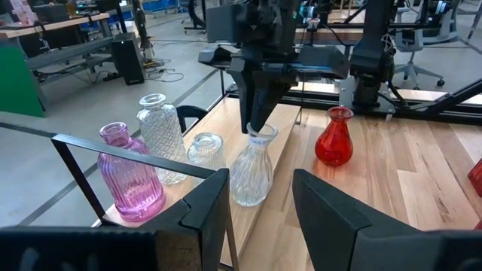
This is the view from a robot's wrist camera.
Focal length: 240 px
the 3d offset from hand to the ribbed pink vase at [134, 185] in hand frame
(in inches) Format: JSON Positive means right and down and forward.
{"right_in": -5.7, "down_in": 4.1, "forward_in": 6.6}
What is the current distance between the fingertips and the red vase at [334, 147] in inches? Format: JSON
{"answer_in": 14.4}
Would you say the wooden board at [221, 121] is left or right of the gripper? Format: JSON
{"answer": "left"}
